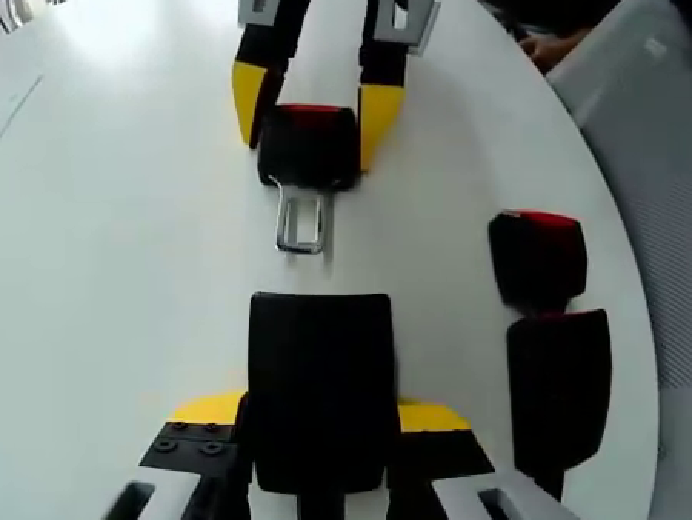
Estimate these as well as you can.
From where the picture was taken, the spot at <137, 273> is about thirteen centimetres away.
In the depth comparison of the spot at <551, 199> and the spot at <157, 459>, the closer one is the spot at <157, 459>.
The spot at <114, 250> is more remote from the camera than the spot at <91, 448> by four centimetres.
